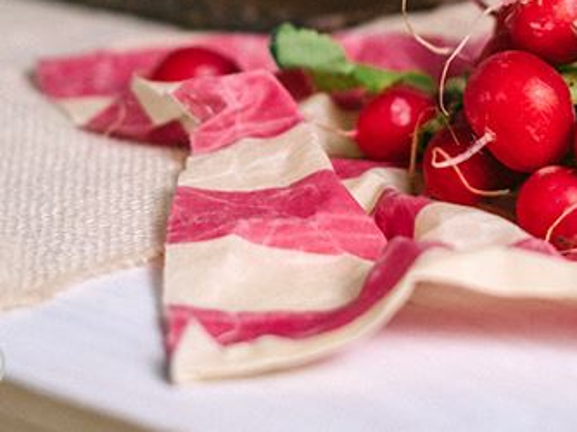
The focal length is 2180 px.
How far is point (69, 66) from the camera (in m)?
0.693
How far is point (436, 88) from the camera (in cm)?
60.7
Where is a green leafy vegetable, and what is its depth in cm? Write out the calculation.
Pixel: (336, 63)
Edge pixels: (272, 42), (431, 92)
Apparent span = √((431 − 272)² + (92 − 42)²) = 167 px
Physical span ≈ 4.7 cm
Depth = focal length × physical span ÷ apparent span = 2180 × 4.7 ÷ 167 = 61.4 cm
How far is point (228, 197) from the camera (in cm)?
55.5
